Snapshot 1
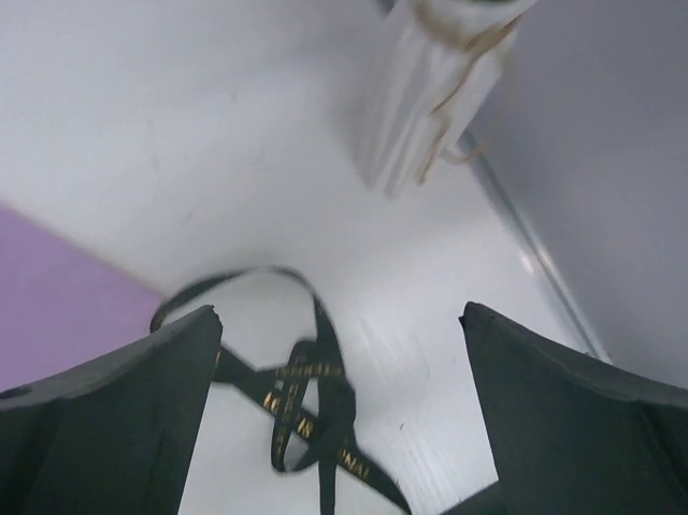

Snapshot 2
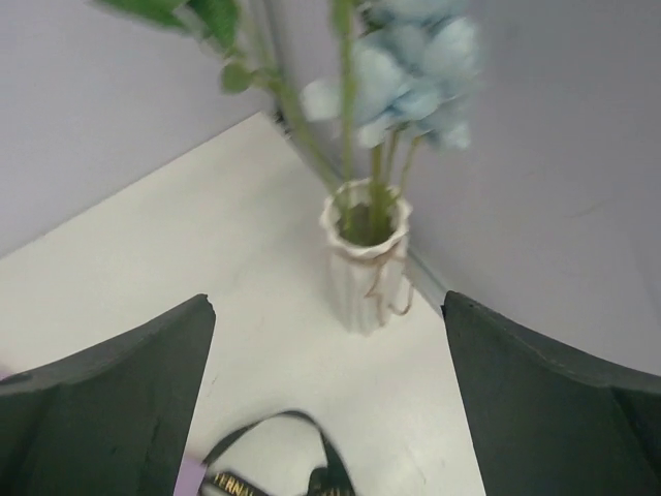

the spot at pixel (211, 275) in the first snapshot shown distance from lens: 399 mm
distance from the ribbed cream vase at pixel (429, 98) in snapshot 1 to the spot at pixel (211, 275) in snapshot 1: 253 mm
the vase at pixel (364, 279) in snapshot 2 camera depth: 349 mm
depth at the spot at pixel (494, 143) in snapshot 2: 342 mm
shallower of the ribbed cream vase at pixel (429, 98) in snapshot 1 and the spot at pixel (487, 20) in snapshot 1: The spot at pixel (487, 20) in snapshot 1
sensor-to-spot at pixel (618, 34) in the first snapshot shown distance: 290 mm
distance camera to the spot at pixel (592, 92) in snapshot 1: 330 mm
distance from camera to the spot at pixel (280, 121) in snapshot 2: 712 mm
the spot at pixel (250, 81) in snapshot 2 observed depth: 248 mm
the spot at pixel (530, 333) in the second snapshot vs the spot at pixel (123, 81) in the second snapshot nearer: The spot at pixel (530, 333) in the second snapshot
